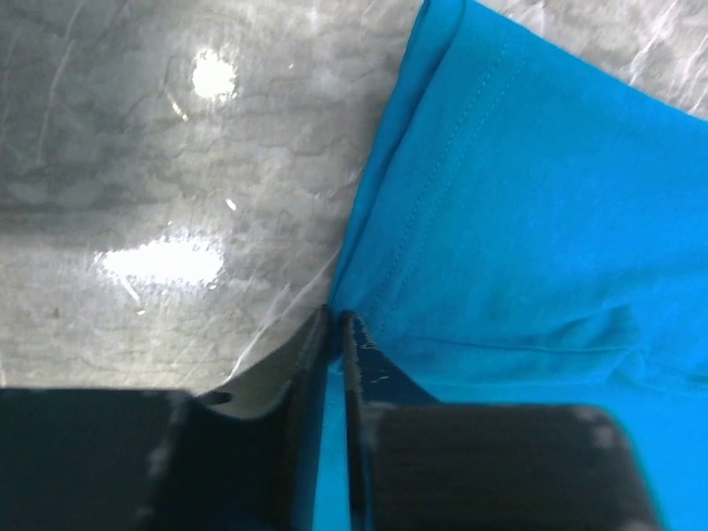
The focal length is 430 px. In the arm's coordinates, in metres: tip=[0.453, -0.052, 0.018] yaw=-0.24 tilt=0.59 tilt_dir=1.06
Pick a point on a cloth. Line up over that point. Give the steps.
Cloth: pixel (531, 210)
Spot straight below the gripper: (333, 314)
Gap right in the image ≈ 0.070 m
Gap up in the image ≈ 0.036 m
Image right, in the arm's axes = (cos(yaw), sin(yaw)) = (cos(-0.24), sin(-0.24)) = (0.971, -0.238)
Image up, in the arm's axes = (-sin(yaw), cos(yaw)) = (0.238, 0.971)
Move = gap right × image right + gap up × image up = 0.070 × (0.971, -0.238) + 0.036 × (0.238, 0.971) = (0.077, 0.018) m
New position = tip + move = (0.453, -0.052) + (0.077, 0.018) = (0.530, -0.034) m
Length of the move = √(0.077² + 0.018²) = 0.079 m
Already lined up (within 0.02 m)? 0.079 ≥ 0.02, so no
